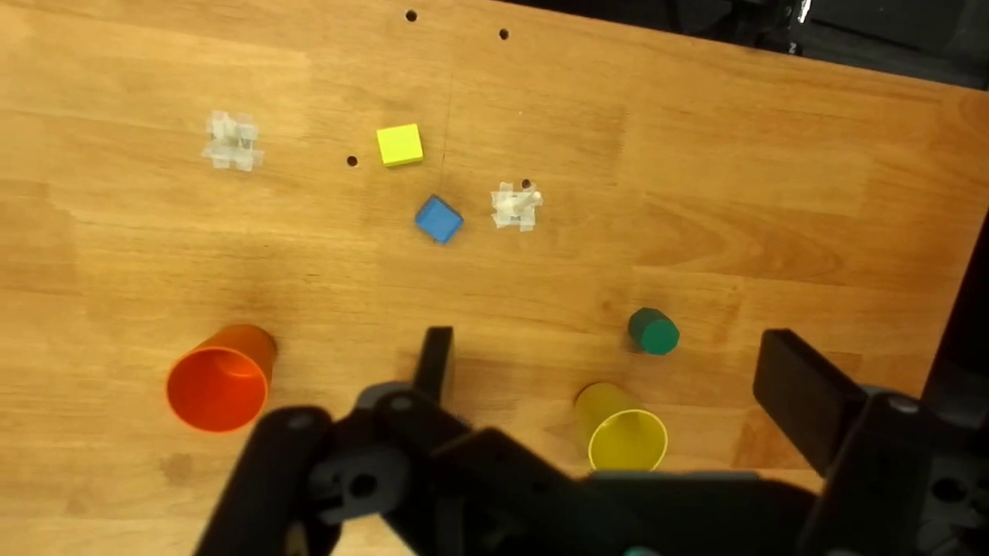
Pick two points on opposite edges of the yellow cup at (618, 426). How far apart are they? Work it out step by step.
Physical size ~ 8.3 cm
Edges: (577, 426), (664, 426)
Size in the image = 664 - 577 = 87 px
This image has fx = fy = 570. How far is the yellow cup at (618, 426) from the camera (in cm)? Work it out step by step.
Distance = focal length * physical size / size in the image = 570 * 8.3 / 87 = 54.4 cm
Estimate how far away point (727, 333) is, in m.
0.608
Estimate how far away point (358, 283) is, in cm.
53.6
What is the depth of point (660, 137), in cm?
54.0
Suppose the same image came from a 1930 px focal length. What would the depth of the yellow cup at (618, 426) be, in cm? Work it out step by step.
Distance = focal length * physical size / size in the image = 1930 * 8.3 / 87 = 184.1 cm
